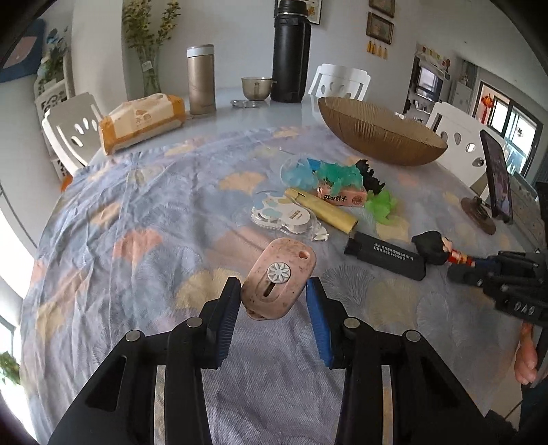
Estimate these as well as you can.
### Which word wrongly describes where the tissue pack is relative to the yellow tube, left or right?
right

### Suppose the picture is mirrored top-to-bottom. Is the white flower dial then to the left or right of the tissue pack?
right

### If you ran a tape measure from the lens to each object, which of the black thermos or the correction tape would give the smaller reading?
the correction tape

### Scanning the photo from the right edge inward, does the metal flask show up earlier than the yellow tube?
no

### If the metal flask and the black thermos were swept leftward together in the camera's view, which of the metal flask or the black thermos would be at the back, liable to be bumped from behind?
the black thermos

